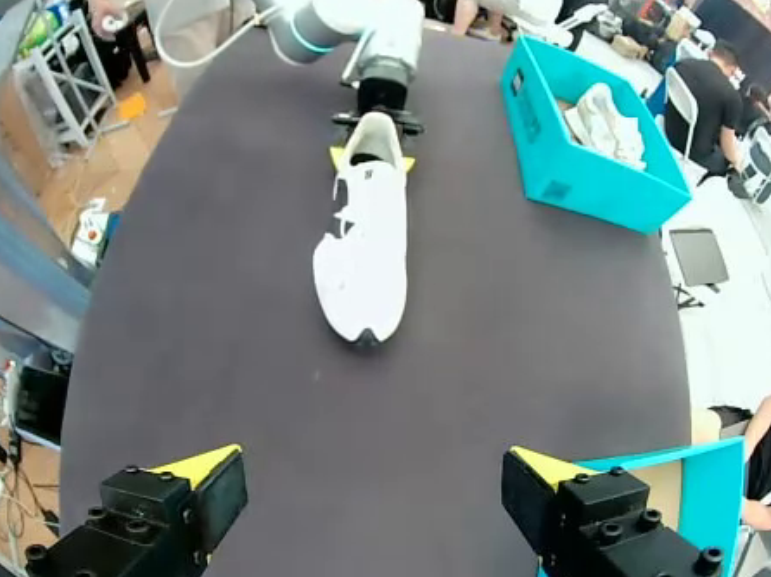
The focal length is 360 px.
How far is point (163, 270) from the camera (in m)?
0.432
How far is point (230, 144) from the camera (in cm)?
51.5
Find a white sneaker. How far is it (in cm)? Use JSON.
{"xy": [360, 277], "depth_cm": 38.2}
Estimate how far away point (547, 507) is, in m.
0.080
